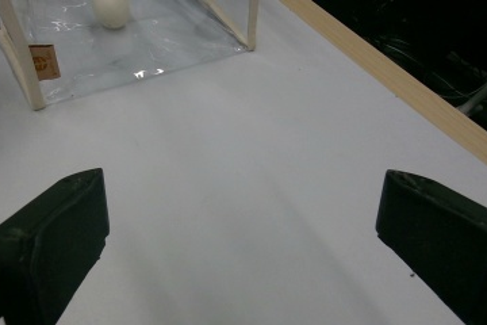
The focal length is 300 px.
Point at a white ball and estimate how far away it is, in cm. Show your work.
Position in the image: (117, 16)
Opposite edges: (95, 14), (129, 14)
Size in the image = 129 − 95 = 34 px
True size ≈ 3.7 cm
Depth = focal length × true size / size in the image = 300 × 3.7 / 34 = 32.6 cm
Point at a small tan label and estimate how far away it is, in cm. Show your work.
Position in the image: (43, 53)
Opposite edges: (41, 45), (49, 79)
Size in the image = √((49 − 41)² + (79 − 45)²) = 35 px
True size ≈ 2.9 cm
Depth = focal length × true size / size in the image = 300 × 2.9 / 35 = 24.9 cm
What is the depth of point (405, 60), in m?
1.540
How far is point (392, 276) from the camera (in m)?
0.216
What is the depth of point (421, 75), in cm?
146.6
